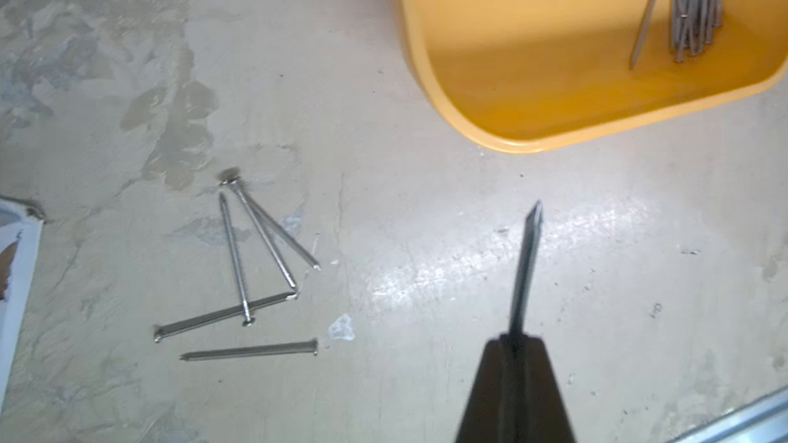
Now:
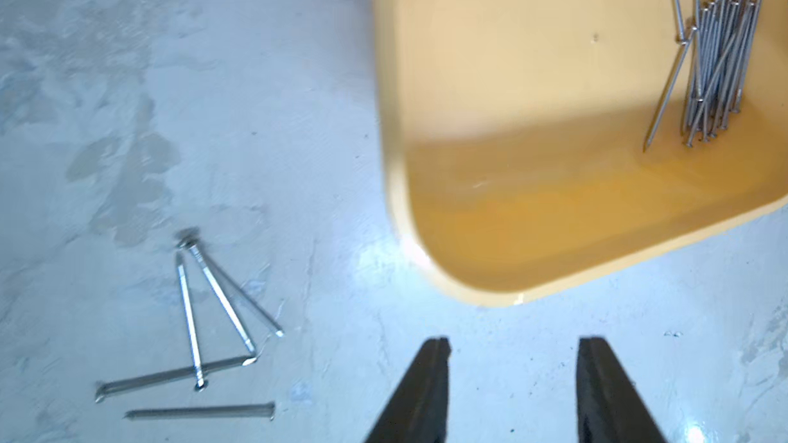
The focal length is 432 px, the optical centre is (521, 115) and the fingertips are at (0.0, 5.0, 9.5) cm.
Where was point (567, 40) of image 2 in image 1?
out of view
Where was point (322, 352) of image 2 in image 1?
[357, 285]
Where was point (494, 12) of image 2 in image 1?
out of view
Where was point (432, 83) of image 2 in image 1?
[439, 0]
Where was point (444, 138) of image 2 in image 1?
[455, 49]
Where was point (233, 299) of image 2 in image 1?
[273, 236]
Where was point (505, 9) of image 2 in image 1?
out of view
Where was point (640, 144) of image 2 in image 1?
[626, 62]
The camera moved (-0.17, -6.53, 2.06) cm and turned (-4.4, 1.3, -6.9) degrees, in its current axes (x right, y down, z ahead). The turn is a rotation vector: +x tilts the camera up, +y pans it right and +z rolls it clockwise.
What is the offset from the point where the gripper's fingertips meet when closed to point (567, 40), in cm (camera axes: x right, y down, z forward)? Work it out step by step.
In image 1: out of view, so can't triangulate
Estimated depth ≈ 23.9 cm
Right of the camera ≈ 2.5 cm
Down from the camera ≈ -3.9 cm
From the fingertips = (right, down, depth) - fingertips = (2.5, -3.9, 23.9) - (0.0, 5.0, 9.5) = (2.5, -8.9, 14.4) cm
Between the fingers? no
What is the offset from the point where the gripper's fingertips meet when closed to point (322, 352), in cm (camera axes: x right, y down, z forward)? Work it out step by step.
In image 1: (357, 285)
Lens distortion: small
Without the rotation = (357, 285) rotated by (4.4, -1.3, 6.9) degrees = (333, 228)
Shift in y = 228 - 352 = -124 px
Pixels from centre = 228 - 115 = 113 px
Depth = (focal length * move down - pixels from centre * move ahead) / shift = (432 * (-6.53) - 113 * 2.06) / (-124) = (-2820.96 - 232.78) / (-124) = -3053.74 / (-124) = 24.6 cm
Right of the camera ≈ -11.3 cm
Down from the camera ≈ 12.7 cm
From the fingertips = (right, down, depth) - fingertips = (-11.3, 12.7, 24.6) - (0.0, 5.0, 9.5) = (-11.3, 7.7, 15.1) cm
Between the fingers? no
